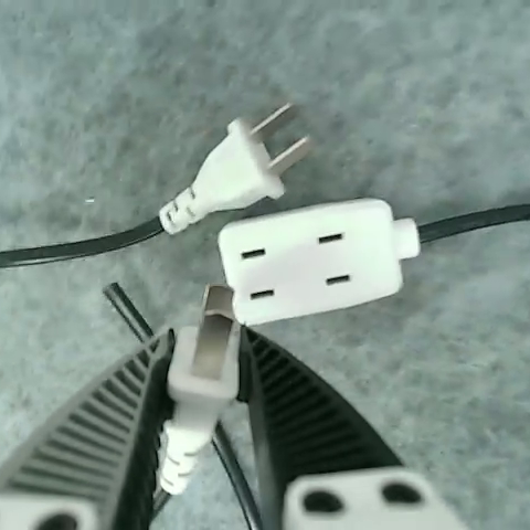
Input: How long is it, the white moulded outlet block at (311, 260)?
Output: Approximately 2.3 inches.
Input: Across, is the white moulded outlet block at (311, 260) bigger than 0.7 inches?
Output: Yes.
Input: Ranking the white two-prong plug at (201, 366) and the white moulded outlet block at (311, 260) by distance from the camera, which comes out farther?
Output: The white moulded outlet block.
